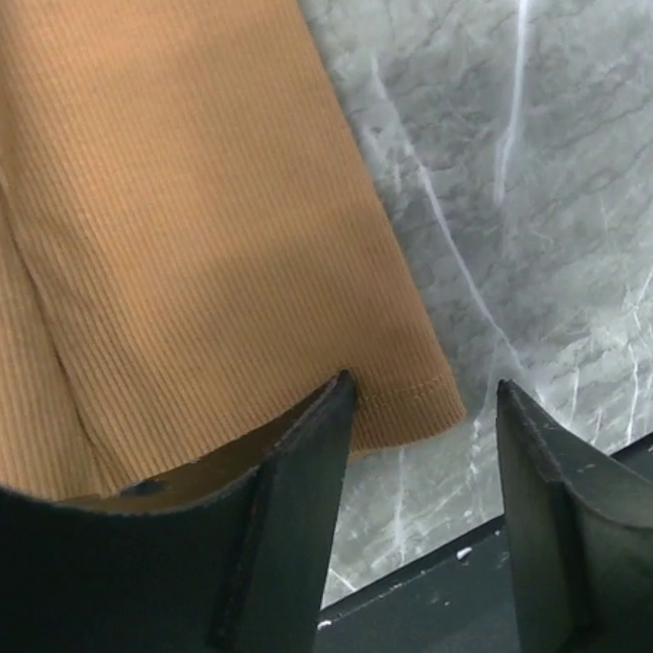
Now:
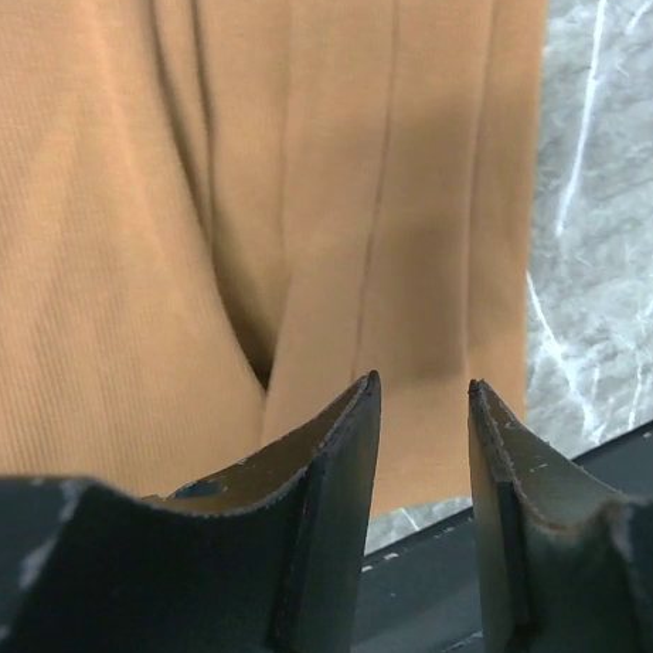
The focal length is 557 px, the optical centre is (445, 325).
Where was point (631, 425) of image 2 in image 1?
[629, 439]
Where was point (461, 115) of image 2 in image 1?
[324, 40]
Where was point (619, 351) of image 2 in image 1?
[605, 349]
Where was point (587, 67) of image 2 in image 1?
out of view
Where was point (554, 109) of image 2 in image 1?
[471, 19]
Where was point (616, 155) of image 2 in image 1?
[575, 80]
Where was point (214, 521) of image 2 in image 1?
on the gripper
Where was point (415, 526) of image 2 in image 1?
[351, 587]
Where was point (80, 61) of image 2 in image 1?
out of view
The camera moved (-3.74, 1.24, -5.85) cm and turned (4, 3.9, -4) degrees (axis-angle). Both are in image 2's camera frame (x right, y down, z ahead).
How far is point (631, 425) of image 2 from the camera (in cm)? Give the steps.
In image 1: (629, 439)
Lens distortion: small
With the camera's turn undone = (629, 439) rotated by (-4, -3.9, 4) degrees = (581, 489)
Parallax in y = 489 - 425 = 64 px
Pixels from centre = 489 - 325 = 164 px
Depth = (focal length × move down - pixels from centre × move ahead) / parallax = (557 × 1.24 - 164 × (-5.85)) / 64 = (690.68 - (-959.4)) / 64 = 1650.08 / 64 = 25.8 cm
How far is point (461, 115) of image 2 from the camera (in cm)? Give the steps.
In image 1: (324, 40)
Lens distortion: small
With the camera's turn undone = (324, 40) rotated by (-4, -3.9, 4) degrees = (307, 75)
Parallax in x = 307 - 461 = -154 px
Pixels from centre = 307 - 445 = -138 px
Depth = (focal length × move right - pixels from centre × move ahead) / parallax = (557 × (-3.74) - (-138) × (-5.85)) / (-154) = (-2083.18 - 807.3) / (-154) = -2890.48 / (-154) = 18.8 cm
